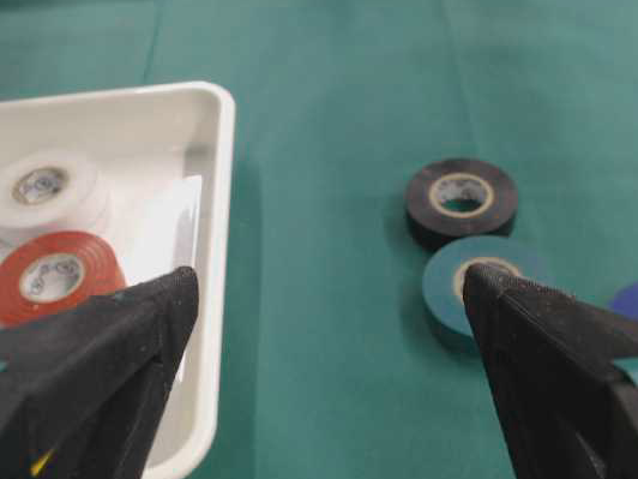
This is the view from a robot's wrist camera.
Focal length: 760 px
<question>distance camera pixel (232, 431)
Give it in millimetres.</question>
<answer>376 millimetres</answer>
<question>For this photo, is pixel (528, 431) or pixel (223, 445) closer to the camera?</question>
<answer>pixel (528, 431)</answer>
<question>Quick one: pixel (560, 412) nearer the lens than pixel (512, 77)? Answer yes or no.</question>
<answer>yes</answer>
<question>Find the real distance, not the image one, between pixel (512, 77) and pixel (232, 431). Give it in millimetres.</question>
<answer>331 millimetres</answer>
<question>Let me know the depth of pixel (504, 468). Give it in millimetres.</question>
<answer>351 millimetres</answer>
